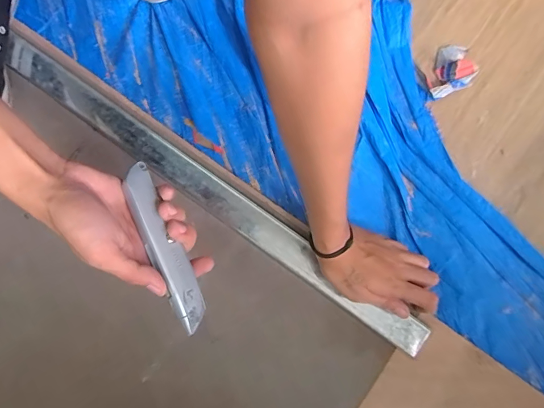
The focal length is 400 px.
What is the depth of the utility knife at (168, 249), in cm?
32.9
